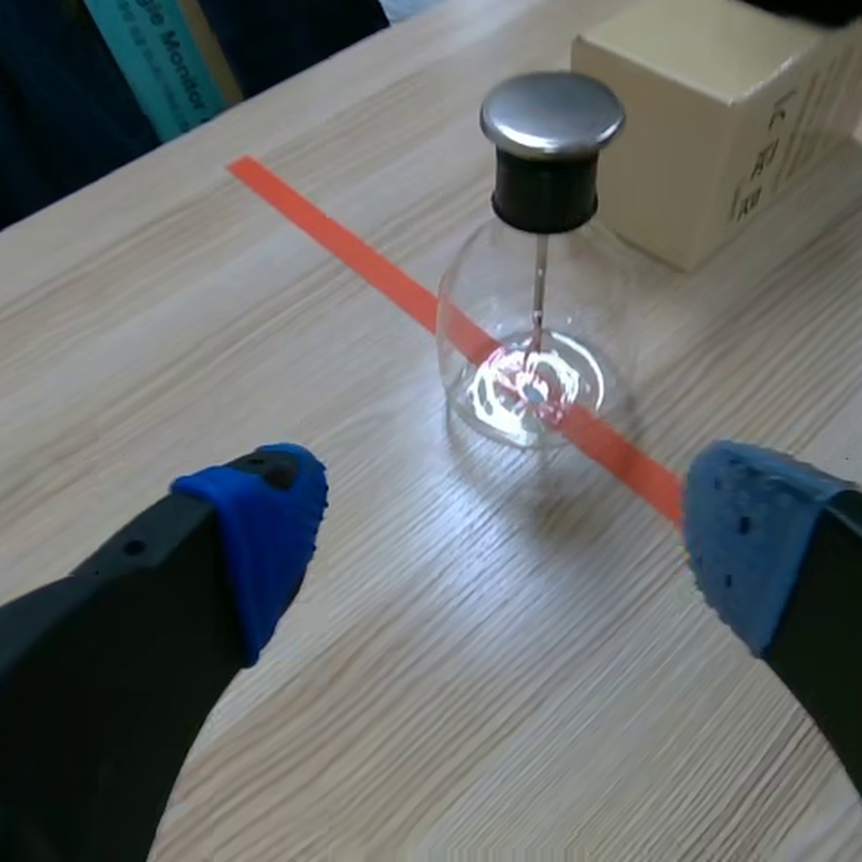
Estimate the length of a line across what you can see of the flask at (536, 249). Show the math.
Physical size ≈ 16.0 cm
Edge pixels: (536, 72), (536, 446)
Size in the image = 446 - 72 = 374 px
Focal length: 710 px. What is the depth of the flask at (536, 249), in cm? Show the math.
Distance from the camera = focal length × physical size / size in the image = 710 × 16.0 / 374 = 30.4 cm
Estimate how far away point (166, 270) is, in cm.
44.3
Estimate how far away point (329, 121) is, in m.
0.515
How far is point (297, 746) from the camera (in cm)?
27.9
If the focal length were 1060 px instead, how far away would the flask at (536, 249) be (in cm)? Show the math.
Distance from the camera = focal length × physical size / size in the image = 1060 × 16.0 / 374 = 45.3 cm
